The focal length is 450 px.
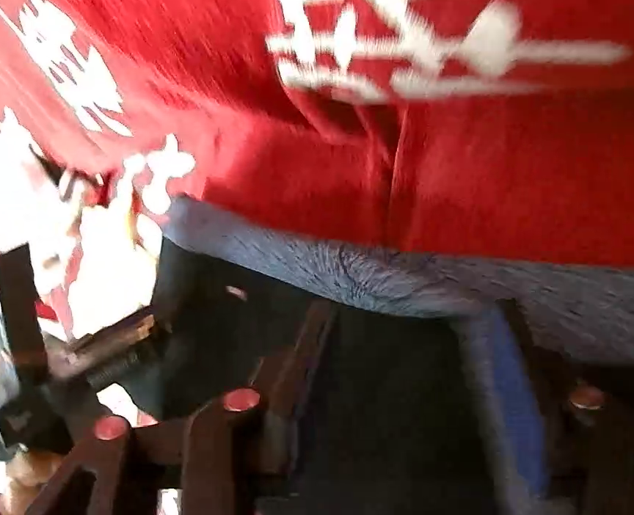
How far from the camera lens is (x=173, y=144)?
0.512 meters

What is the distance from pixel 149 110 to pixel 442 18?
278mm

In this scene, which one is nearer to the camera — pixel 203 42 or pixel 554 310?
pixel 554 310

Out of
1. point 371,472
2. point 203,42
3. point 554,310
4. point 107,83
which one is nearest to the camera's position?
point 554,310

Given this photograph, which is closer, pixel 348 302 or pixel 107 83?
pixel 348 302

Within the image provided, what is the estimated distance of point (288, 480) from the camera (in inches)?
2.86

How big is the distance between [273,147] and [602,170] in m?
0.239

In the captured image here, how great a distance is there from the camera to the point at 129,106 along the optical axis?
345 mm

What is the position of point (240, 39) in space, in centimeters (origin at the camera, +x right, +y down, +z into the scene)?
(-4.7, -11.6, 22.7)

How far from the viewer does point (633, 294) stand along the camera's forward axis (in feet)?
0.381

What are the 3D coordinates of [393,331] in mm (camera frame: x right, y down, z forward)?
(31, 31, 184)

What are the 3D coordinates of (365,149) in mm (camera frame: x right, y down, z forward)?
(29, -66, 270)

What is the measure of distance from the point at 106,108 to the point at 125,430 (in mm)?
382

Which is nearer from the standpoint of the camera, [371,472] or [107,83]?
[371,472]

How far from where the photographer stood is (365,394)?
18.7 cm

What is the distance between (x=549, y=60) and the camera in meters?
0.117

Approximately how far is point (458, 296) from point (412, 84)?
0.086 metres

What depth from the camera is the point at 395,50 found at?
16.0cm

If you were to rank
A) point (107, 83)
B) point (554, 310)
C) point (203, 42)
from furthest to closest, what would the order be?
point (107, 83)
point (203, 42)
point (554, 310)

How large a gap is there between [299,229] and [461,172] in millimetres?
123

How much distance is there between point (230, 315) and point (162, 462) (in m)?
0.184

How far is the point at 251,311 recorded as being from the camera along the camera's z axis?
24.6 cm

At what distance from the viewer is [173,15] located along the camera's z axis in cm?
22.4
